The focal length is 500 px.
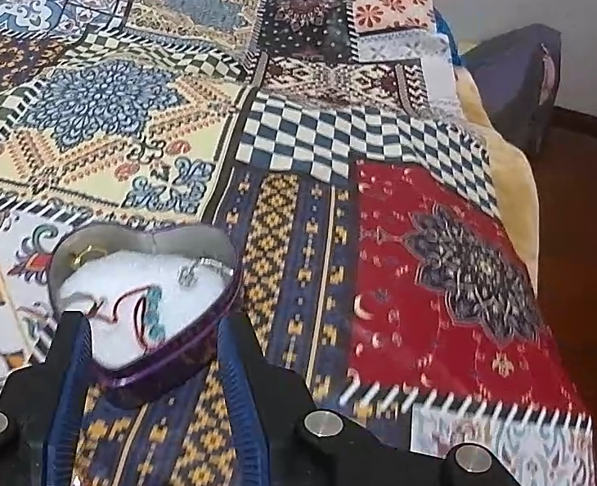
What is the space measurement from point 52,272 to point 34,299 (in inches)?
1.40

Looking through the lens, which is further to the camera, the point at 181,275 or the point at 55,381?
the point at 181,275

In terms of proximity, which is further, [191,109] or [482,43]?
[482,43]

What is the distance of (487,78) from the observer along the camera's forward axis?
4.262 feet

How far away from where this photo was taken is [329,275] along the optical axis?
0.944 ft

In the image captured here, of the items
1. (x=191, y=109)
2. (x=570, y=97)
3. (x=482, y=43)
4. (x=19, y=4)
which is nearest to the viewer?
(x=191, y=109)

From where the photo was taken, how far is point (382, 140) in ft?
1.388

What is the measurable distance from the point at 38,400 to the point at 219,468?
0.143 metres

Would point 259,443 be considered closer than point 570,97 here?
Yes

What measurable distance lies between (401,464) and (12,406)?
0.224ft

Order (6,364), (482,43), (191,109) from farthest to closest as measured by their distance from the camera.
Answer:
(482,43) → (191,109) → (6,364)

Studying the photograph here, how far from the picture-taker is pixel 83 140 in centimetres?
33.9

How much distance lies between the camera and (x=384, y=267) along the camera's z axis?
0.967 ft

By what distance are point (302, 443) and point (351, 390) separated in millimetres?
162

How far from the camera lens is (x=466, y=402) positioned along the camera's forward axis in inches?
9.46

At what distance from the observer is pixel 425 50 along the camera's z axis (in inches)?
25.34

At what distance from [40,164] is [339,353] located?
24.4 centimetres

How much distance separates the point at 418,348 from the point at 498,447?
0.227 feet

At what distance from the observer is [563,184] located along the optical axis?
1.462m

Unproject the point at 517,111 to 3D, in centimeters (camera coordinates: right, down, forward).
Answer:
(61.8, -33.0, 126.2)

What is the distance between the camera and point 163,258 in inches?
10.56

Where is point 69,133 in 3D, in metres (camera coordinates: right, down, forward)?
(-0.170, -0.082, 0.345)

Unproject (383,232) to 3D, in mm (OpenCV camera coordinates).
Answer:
(54, -6, 315)
